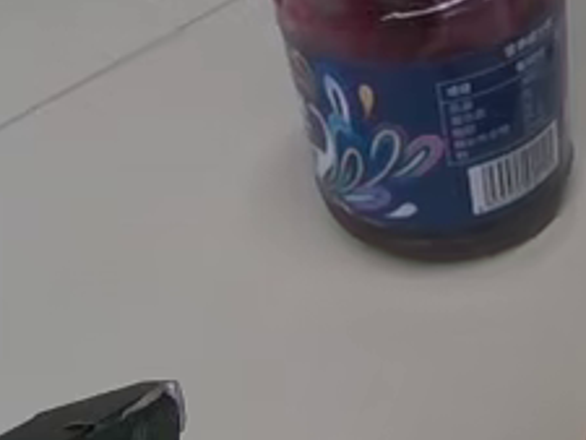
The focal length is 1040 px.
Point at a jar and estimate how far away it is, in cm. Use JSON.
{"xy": [418, 3], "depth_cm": 17.5}
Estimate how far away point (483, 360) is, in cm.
20.2
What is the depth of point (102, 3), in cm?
31.7
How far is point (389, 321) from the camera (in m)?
0.212
